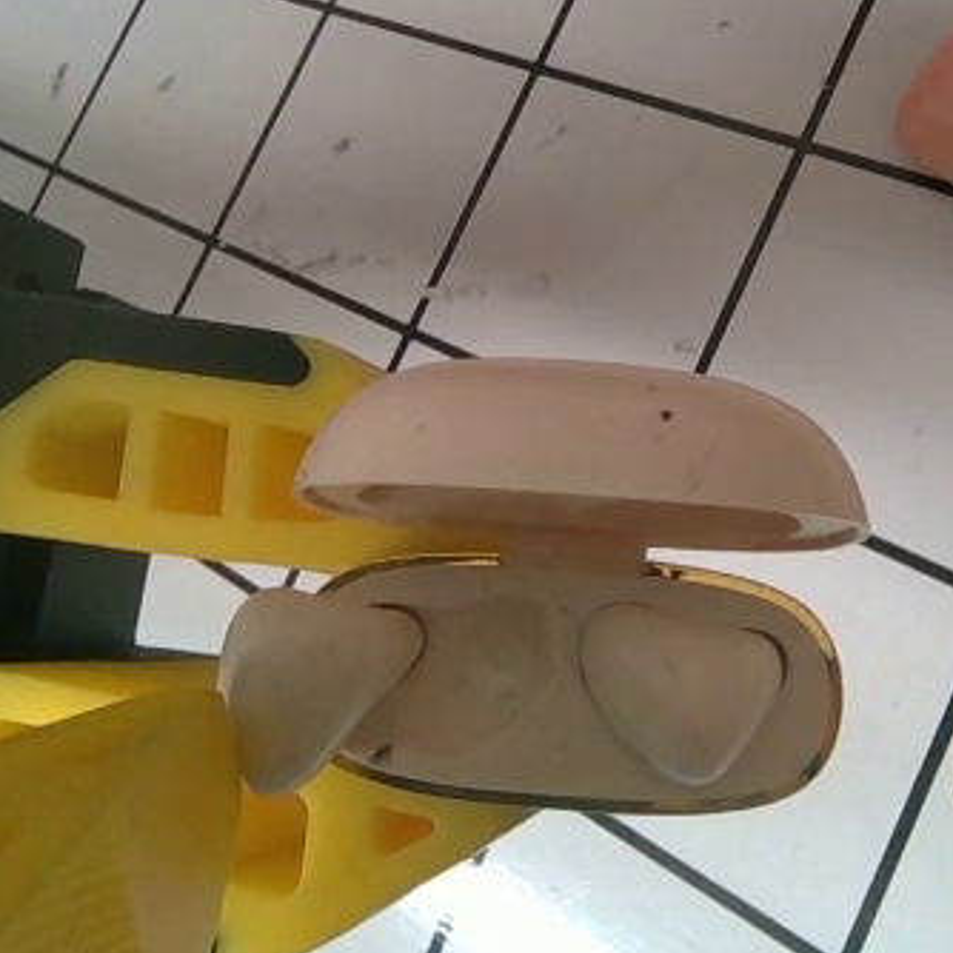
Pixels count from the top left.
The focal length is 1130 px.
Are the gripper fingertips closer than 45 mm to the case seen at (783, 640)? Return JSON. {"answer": true}
